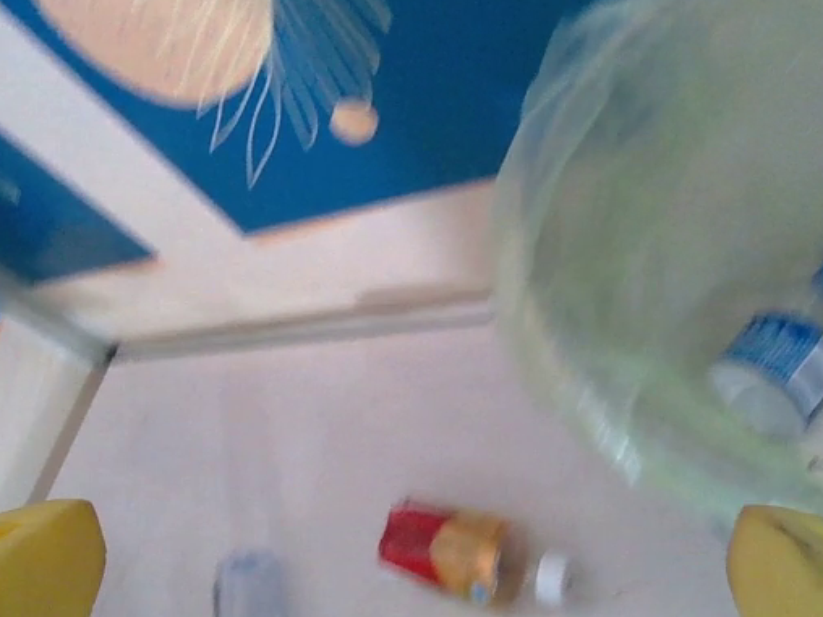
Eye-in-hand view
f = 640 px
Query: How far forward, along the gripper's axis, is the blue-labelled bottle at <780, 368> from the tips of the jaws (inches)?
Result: about 8.8in
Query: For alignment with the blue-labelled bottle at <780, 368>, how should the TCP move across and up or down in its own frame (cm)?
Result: right: 19.8cm and down: 11.1cm
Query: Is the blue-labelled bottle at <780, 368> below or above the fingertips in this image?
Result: above
